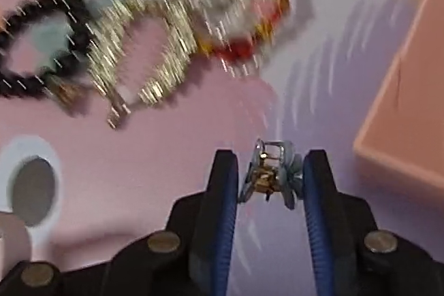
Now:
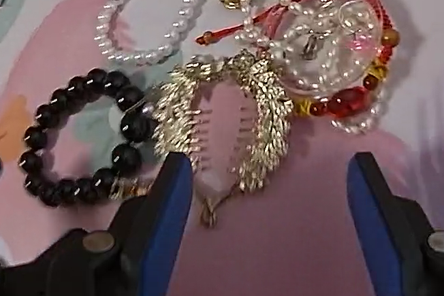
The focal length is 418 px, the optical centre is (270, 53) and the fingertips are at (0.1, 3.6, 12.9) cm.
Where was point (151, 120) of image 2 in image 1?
[91, 37]
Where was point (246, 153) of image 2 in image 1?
[153, 75]
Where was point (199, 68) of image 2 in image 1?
[136, 3]
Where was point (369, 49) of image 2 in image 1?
[264, 12]
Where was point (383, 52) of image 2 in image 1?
[272, 16]
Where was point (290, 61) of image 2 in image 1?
[205, 10]
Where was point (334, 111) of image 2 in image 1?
[225, 55]
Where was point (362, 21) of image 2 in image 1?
out of view
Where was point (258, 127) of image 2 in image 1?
[166, 57]
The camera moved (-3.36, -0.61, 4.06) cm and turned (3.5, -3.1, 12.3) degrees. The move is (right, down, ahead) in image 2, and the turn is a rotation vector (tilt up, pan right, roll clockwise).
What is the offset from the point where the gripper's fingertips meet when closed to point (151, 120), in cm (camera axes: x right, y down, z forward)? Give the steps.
Same point in image 1: (91, 37)
Lens distortion: too large to triangulate
Estimated depth ≈ 19.7 cm
Right of the camera ≈ -5.8 cm
Down from the camera ≈ 3.2 cm
Offset = (right, down, depth) − fingertips = (-5.8, 3.2, 19.7) − (0.1, 3.6, 12.9) = (-5.9, -0.4, 6.8) cm
Would the fingertips close on that exact spot? no
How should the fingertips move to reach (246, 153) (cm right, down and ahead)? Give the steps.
Same point in image 1: (153, 75)
Lens distortion: small
With the camera's turn undone = (153, 75) rotated by (-3.5, 3.1, -12.3) degrees = (186, 122)
Disparity in x = 186 − 246 = -60 px
Pixels from centre = 186 − 270 = -84 px
Depth = (focal length × move right − pixels from centre × move ahead) / disparity = (418 × (-3.36) − (-84) × 4.06) / (-60) = (-1404.48 − (-341.04)) / (-60) = -1063.44 / (-60) = 17.7 cm
Right of the camera = (x − centre x) × depth / focal length = (246 − 270) × 17.7 / 418 = -1.0 cm
Down from the camera = (y − centre y) × depth / focal length = (153 − 53) × 17.7 / 418 = 4.2 cm
Offset = (right, down, depth) − fingertips = (-1.0, 4.2, 17.7) − (0.1, 3.6, 12.9) = (-1.1, 0.6, 4.8) cm
Would the fingertips close on that exact spot? no
